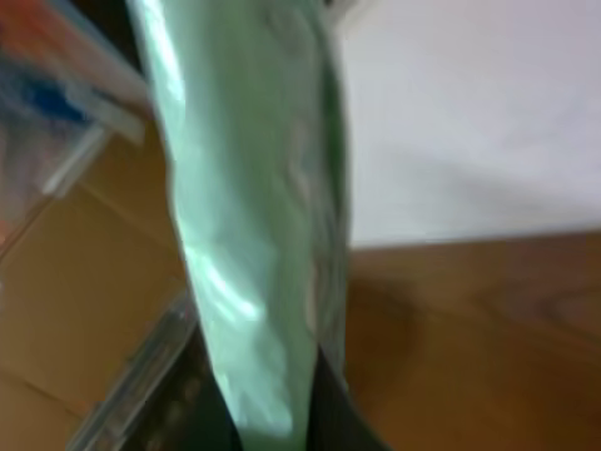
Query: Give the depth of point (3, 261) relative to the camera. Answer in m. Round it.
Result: 0.76 m
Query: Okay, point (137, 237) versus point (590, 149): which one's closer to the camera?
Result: point (590, 149)
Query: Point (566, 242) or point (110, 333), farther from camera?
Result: point (110, 333)
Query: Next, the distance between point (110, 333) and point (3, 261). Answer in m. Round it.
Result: 0.26 m
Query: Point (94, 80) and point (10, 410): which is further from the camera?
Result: point (94, 80)
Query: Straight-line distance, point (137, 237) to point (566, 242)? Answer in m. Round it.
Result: 0.76 m
